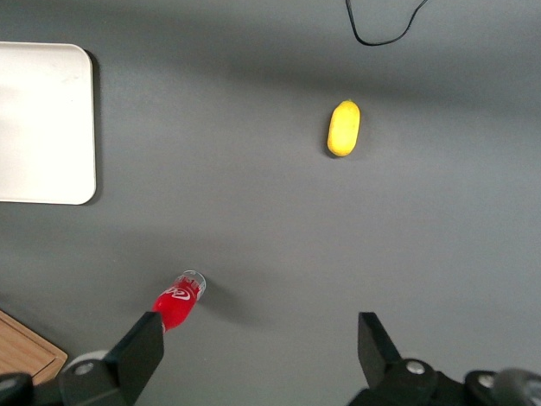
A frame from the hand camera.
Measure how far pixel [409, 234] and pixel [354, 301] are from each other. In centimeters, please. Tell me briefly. Roughly 15.1 cm.
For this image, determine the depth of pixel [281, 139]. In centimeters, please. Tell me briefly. 56.3 cm.
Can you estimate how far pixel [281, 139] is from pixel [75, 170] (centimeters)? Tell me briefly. Roughly 34.0 cm in a straight line.
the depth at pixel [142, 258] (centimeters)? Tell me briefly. 59.6 cm from the camera.
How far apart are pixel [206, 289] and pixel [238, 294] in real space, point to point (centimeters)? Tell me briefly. roughly 5.9 cm
